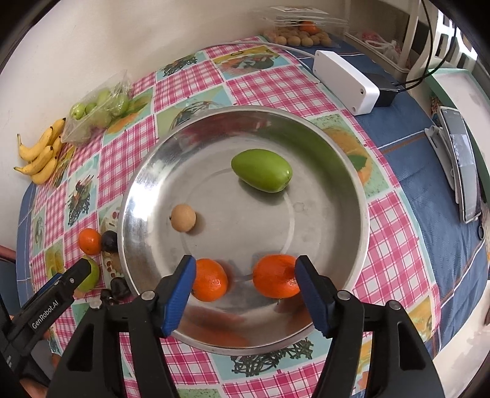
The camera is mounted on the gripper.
- Before the grasp: does the green fruit at x=262, y=170 fit within a 0.091 m grip aperture?
- yes
- How far is the brown fruit at x=183, y=218 from where the picture was taken? Answer in a sentence.
- Its depth is about 0.166 m.
- How far is the green fruit at x=262, y=170 from where the picture was taken? Tell me briefly.
- Looks like 0.156 m.
- Please compare the metal plate and the white box and say which is nearer to the camera. Answer in a sentence.
- The metal plate is the nearer one.
